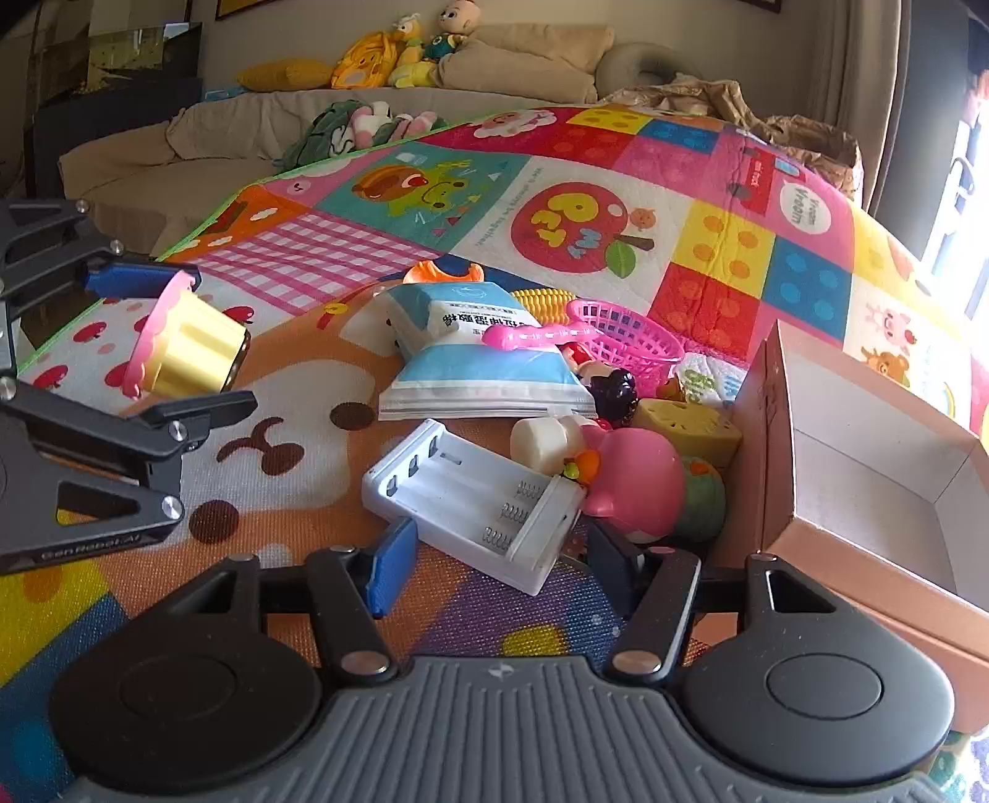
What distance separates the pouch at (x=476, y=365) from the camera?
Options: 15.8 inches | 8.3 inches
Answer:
8.3 inches
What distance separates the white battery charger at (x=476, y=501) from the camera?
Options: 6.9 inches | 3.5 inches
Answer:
6.9 inches
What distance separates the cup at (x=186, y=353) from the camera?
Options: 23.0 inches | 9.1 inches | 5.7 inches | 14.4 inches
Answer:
5.7 inches
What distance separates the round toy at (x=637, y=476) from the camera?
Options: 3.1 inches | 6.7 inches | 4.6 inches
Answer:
6.7 inches
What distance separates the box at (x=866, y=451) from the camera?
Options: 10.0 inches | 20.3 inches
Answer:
10.0 inches
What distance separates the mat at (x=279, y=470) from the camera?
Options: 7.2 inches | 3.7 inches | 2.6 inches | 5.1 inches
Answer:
7.2 inches
